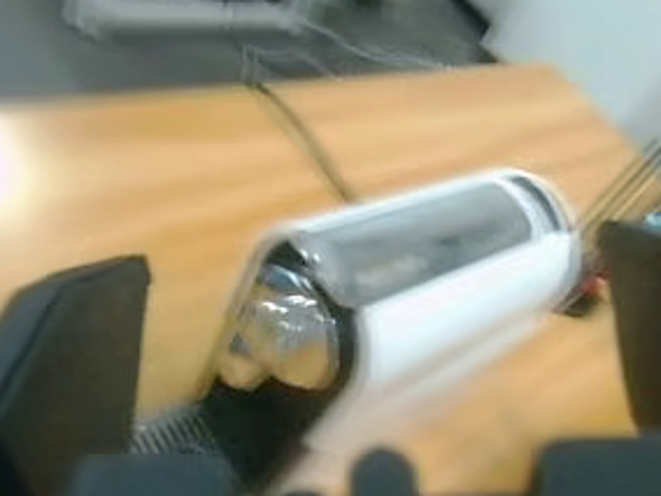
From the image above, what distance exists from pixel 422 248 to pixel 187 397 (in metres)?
0.22

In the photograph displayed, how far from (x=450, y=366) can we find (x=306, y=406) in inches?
3.98

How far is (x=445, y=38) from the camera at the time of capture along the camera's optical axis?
110.93 inches

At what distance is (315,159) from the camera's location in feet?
2.38

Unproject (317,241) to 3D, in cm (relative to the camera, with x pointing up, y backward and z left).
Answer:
(0.3, -33.5, 0.6)

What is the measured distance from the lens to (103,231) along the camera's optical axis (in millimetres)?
557

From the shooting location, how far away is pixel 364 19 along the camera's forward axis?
2634 millimetres

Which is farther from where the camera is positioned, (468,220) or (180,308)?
(180,308)

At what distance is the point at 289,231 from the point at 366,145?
45.9cm

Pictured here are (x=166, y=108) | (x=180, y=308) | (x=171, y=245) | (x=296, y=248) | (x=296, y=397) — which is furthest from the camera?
(x=166, y=108)

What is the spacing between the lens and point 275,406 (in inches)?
15.01

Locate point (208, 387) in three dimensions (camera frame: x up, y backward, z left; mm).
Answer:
(-89, -439, 78)

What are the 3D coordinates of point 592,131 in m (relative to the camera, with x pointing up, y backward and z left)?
(0.174, -1.046, -0.395)

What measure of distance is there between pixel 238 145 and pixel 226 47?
5.125 ft

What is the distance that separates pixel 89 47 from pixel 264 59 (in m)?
0.52

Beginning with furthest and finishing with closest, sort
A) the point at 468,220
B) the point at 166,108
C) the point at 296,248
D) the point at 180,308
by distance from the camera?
the point at 166,108, the point at 180,308, the point at 468,220, the point at 296,248

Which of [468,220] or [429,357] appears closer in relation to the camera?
[429,357]

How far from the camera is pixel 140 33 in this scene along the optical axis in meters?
2.04

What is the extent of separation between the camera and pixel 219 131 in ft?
2.28

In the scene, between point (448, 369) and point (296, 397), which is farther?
point (448, 369)

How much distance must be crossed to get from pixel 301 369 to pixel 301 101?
48.8cm

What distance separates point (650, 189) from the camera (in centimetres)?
100.3

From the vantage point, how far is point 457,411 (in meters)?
0.58
